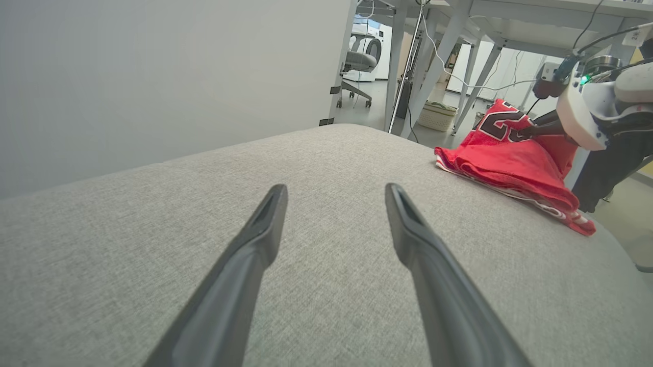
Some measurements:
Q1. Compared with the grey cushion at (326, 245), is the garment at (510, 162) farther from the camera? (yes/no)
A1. yes

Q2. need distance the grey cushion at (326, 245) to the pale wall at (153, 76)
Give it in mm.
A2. 407 millimetres

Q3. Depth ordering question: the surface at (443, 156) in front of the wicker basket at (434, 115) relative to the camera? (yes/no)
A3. yes

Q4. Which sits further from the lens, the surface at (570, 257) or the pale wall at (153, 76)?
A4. the pale wall at (153, 76)

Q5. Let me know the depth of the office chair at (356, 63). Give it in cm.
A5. 224.6 centimetres

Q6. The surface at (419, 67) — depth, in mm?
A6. 1248 millimetres

